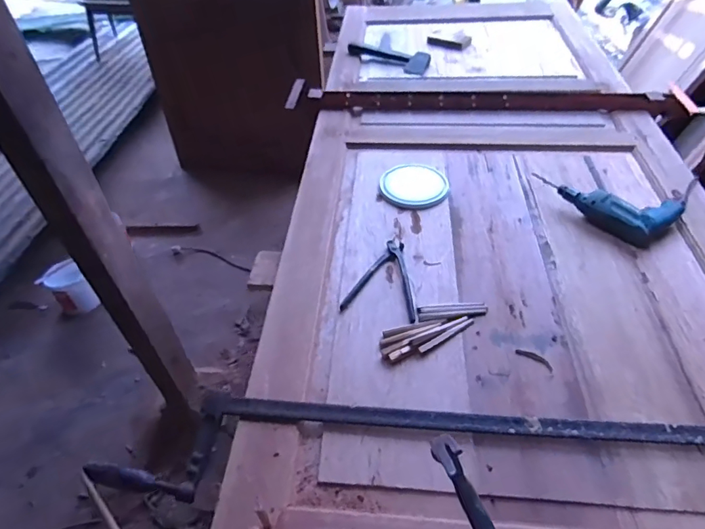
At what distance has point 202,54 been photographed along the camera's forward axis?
2.372 meters

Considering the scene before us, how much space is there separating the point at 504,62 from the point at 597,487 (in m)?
1.516

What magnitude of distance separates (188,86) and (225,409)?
7.109 ft

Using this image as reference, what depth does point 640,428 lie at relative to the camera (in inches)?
27.64

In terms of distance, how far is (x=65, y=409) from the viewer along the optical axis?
1.706 metres

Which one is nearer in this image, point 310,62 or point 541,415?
point 541,415

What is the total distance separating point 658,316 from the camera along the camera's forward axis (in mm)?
872

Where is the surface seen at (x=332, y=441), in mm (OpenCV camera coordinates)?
(-31, 278, 727)

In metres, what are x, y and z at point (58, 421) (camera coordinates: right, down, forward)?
(-1.075, 0.574, 1.692)

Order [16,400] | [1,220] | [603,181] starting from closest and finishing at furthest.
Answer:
[603,181] < [16,400] < [1,220]

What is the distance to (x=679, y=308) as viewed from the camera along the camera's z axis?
0.892 m

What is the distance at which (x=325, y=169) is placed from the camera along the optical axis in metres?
1.241

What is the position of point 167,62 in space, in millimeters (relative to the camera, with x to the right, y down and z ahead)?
(-956, -1044, 2396)

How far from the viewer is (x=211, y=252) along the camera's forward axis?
2318 mm

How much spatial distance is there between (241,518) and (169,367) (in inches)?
38.34

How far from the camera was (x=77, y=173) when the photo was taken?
1.028m

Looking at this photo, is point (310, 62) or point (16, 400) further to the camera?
point (310, 62)

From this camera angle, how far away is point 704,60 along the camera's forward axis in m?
2.120

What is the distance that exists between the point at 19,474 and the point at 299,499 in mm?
1451

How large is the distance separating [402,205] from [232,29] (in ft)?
5.670

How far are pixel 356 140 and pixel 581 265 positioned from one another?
0.699 metres

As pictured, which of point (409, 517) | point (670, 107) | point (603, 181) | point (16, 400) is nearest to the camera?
point (409, 517)
